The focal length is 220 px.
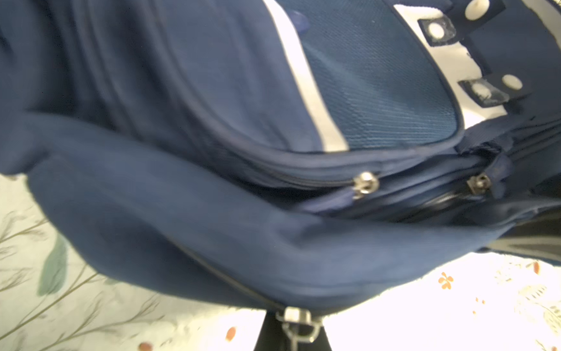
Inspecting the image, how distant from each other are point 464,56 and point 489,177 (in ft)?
0.29

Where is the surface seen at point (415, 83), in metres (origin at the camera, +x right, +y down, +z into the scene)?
(0.076, -0.048, 0.116)

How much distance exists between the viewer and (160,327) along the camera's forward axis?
0.459 ft

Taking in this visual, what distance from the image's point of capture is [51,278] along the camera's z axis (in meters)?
0.14

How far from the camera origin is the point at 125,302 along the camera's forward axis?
0.460 feet

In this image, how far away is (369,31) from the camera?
123mm

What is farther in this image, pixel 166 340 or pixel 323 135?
pixel 166 340

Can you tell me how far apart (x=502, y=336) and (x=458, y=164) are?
160 millimetres

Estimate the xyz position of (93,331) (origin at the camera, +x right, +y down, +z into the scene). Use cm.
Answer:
(-10.9, 8.5, 13.5)

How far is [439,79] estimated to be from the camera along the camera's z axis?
0.411ft

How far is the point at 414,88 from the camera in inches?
4.48

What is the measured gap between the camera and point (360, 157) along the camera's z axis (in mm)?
84

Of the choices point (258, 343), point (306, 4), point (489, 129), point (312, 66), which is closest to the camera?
point (258, 343)

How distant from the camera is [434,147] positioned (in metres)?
0.10

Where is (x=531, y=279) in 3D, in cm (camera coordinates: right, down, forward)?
(23.0, 8.9, 18.9)

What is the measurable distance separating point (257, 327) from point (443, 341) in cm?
14.4

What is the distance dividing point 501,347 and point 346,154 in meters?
0.23

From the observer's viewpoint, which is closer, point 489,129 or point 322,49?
point 322,49

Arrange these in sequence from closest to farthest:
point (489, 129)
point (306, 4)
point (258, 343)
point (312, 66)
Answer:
point (258, 343) < point (312, 66) < point (306, 4) < point (489, 129)

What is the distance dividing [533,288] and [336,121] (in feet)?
0.85

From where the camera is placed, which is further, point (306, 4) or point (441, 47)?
point (441, 47)

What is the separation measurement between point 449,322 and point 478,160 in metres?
0.12

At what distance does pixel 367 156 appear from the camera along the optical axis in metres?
0.09
